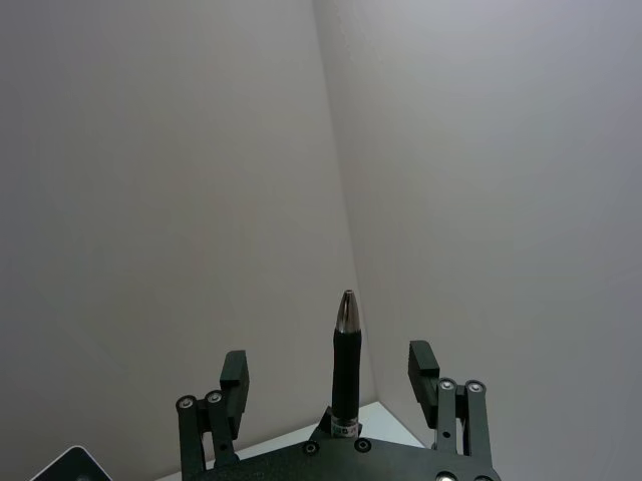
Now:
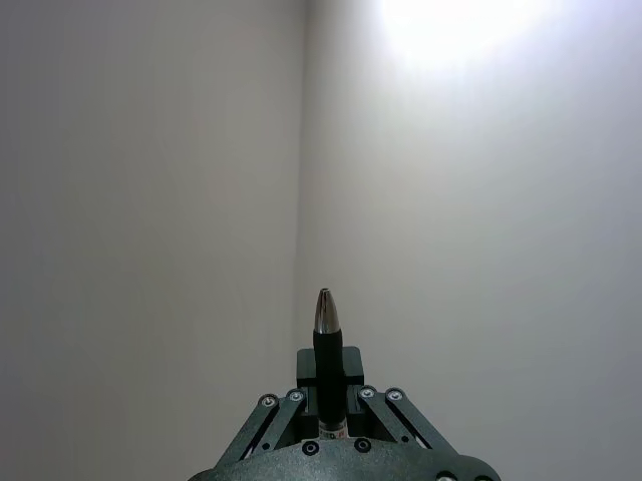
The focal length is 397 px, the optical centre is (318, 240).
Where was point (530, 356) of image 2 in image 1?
[631, 130]
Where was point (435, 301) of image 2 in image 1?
[493, 112]
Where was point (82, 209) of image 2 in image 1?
[93, 119]
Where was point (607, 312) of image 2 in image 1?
out of view
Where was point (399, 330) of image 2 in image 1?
[454, 166]
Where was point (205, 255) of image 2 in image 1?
[231, 146]
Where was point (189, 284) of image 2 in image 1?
[222, 179]
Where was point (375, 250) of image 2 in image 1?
[412, 83]
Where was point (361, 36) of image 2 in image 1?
out of view
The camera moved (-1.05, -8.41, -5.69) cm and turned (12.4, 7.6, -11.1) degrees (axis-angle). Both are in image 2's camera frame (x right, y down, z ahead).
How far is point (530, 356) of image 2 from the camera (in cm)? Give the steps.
In image 1: (631, 130)
Lens distortion: small
Without the rotation = (631, 130) rotated by (-12.4, -7.6, 11.1) degrees = (554, 274)
Disparity in y = 274 - 356 = -82 px
Pixels from centre = 274 - 240 = 34 px
Depth = (focal length × move down - pixels from centre × move ahead) / disparity = (397 × (-8.41) - 34 × (-5.69)) / (-82) = (-3338.77 - (-193.46)) / (-82) = -3145.31 / (-82) = 38.4 cm
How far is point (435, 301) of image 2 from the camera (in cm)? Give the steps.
In image 1: (493, 112)
Lens distortion: small
Without the rotation = (493, 112) rotated by (-12.4, -7.6, 11.1) degrees = (440, 233)
Disparity in y = 233 - 301 = -68 px
Pixels from centre = 233 - 240 = -7 px
Depth = (focal length × move down - pixels from centre × move ahead) / disparity = (397 × (-8.41) - (-7) × (-5.69)) / (-68) = (-3338.77 - 39.83) / (-68) = -3378.6 / (-68) = 49.7 cm
